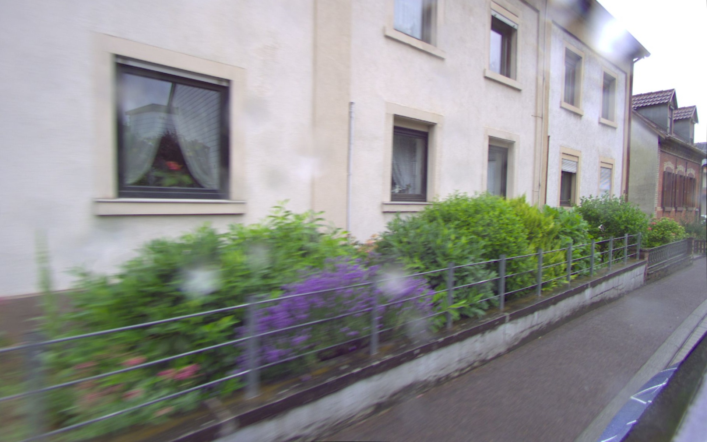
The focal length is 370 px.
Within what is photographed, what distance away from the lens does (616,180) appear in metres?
12.0

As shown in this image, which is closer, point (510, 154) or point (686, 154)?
point (510, 154)

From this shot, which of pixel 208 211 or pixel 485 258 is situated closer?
pixel 485 258

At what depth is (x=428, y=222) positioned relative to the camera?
181 inches

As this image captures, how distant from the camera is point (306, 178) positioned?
4962mm

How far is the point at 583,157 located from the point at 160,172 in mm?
10780

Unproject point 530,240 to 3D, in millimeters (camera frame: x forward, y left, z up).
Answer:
(4441, -2204, -278)

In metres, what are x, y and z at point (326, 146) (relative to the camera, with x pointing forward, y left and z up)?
(5.07, 0.31, 0.94)

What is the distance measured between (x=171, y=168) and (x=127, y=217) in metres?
0.67

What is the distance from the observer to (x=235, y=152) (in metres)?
4.35

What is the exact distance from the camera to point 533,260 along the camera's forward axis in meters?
4.15

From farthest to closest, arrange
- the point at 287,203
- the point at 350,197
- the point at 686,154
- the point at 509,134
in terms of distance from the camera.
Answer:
the point at 686,154 → the point at 509,134 → the point at 350,197 → the point at 287,203

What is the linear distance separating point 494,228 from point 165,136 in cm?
388

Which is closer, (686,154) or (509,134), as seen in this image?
(509,134)

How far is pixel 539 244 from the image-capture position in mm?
5084

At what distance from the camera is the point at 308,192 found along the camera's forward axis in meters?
4.98

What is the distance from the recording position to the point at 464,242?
4257 millimetres

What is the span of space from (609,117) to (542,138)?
4704mm

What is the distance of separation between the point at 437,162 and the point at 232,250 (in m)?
4.64

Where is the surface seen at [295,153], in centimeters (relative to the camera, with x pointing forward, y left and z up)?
(485, 70, 81)

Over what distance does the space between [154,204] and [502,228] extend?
3867 mm

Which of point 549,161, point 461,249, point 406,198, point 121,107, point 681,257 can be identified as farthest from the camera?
point 681,257

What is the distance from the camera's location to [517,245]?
4.37 m
